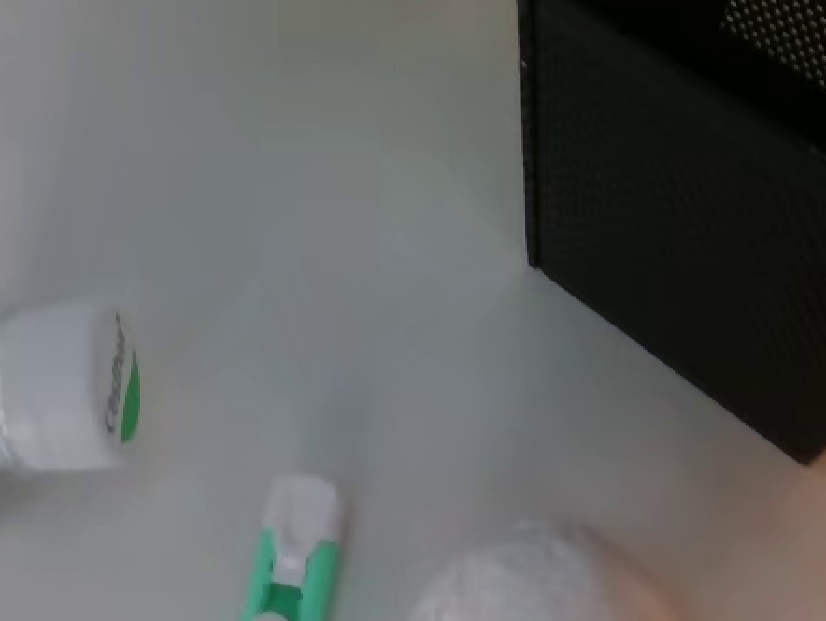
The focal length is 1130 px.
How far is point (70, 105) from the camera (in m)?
0.279
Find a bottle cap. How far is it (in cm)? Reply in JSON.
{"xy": [70, 384], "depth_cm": 24.4}
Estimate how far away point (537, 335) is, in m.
0.243
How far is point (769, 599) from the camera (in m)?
0.218
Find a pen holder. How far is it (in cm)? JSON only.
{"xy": [718, 208], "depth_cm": 16.7}
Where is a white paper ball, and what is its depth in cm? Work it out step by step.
Location: (548, 616)
Endpoints: (413, 607), (669, 607)
Apparent size = 669 - 413 = 256 px
Actual size: about 4.9 cm
Distance from the camera = focal length * actual size / apparent size = 1130 * 4.9 / 256 = 21.6 cm
